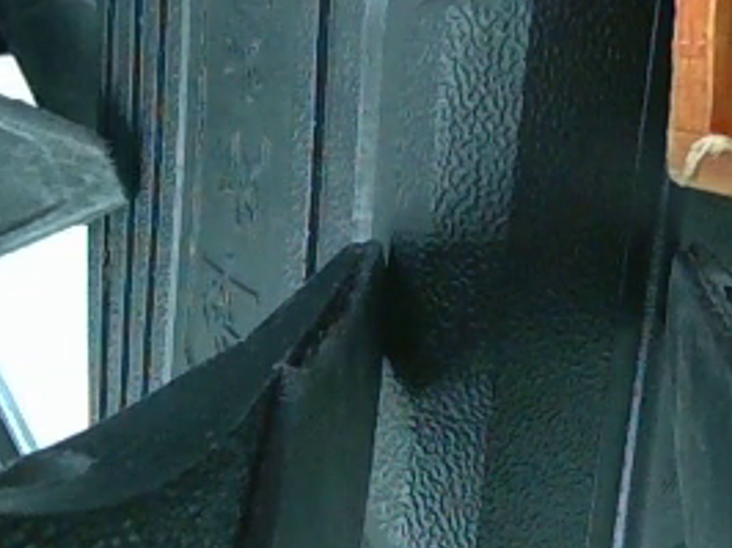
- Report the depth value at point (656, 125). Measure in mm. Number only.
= 128
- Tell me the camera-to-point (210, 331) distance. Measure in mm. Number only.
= 196
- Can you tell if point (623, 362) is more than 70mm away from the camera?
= yep
